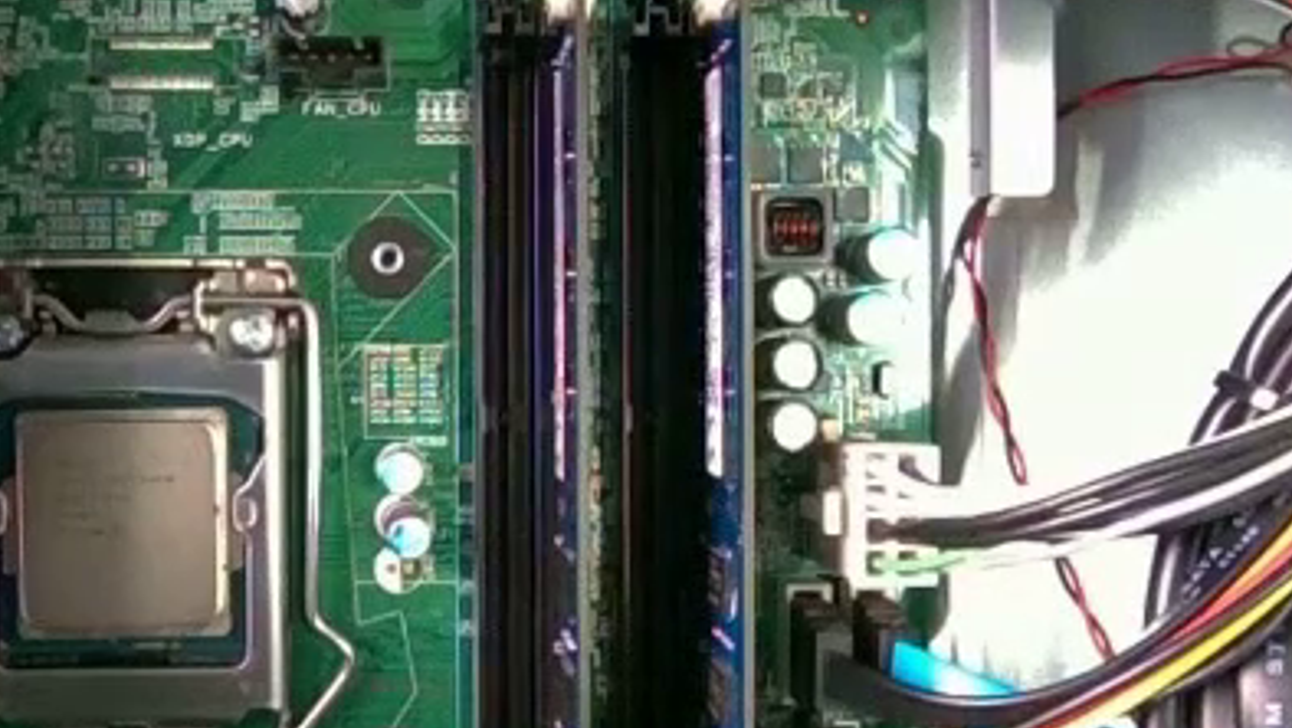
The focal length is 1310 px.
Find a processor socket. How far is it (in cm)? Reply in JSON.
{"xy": [122, 516], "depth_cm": 18.4}
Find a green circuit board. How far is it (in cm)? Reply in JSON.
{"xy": [109, 60], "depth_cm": 18.9}
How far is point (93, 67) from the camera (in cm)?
18.9
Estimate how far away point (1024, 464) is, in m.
0.203
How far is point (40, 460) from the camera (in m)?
0.183
